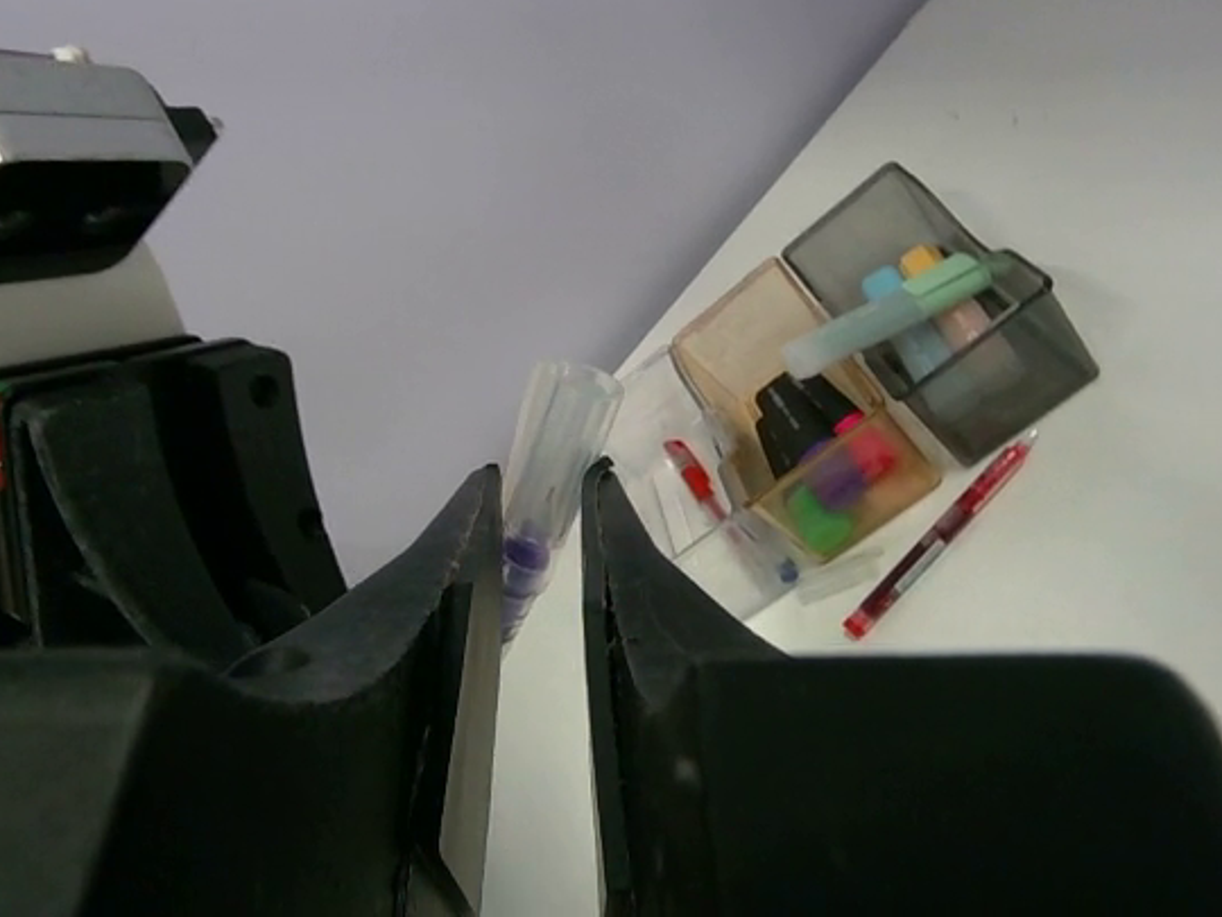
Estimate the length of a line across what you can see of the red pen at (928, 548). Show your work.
Physical span ≈ 12.5 cm
Edges: (848, 635), (1035, 432)
Span in the image = √((1035 - 848)² + (635 - 432)²) = 276 px
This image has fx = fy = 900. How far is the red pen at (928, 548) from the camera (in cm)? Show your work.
Distance = focal length · physical span / span in the image = 900 · 12.5 / 276 = 40.8 cm
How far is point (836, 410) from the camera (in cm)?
47.2
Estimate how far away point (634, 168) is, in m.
0.684
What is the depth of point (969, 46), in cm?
62.6
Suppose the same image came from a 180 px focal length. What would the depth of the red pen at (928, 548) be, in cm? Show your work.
Distance = focal length · physical span / span in the image = 180 · 12.5 / 276 = 8.2 cm
